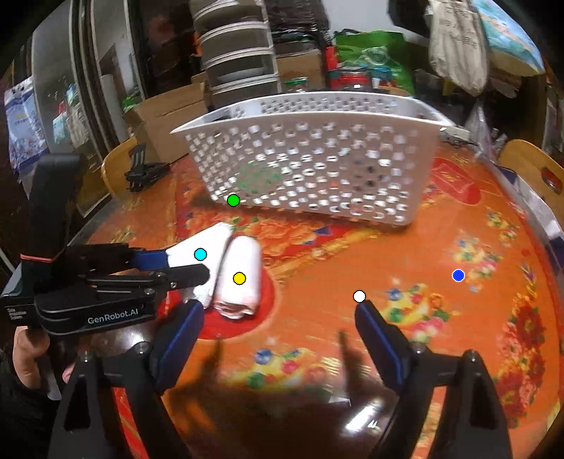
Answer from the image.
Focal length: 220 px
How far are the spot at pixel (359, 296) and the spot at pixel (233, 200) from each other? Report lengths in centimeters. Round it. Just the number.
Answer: 19
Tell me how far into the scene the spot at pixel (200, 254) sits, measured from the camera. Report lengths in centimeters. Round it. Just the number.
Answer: 19
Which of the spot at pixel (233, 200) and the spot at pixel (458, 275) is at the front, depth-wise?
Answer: spot at pixel (458, 275)
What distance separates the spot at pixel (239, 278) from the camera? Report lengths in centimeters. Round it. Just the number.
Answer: 16
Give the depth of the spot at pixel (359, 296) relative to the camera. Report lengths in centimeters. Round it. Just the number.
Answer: 17
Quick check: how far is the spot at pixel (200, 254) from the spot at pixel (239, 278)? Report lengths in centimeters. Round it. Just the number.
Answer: 5
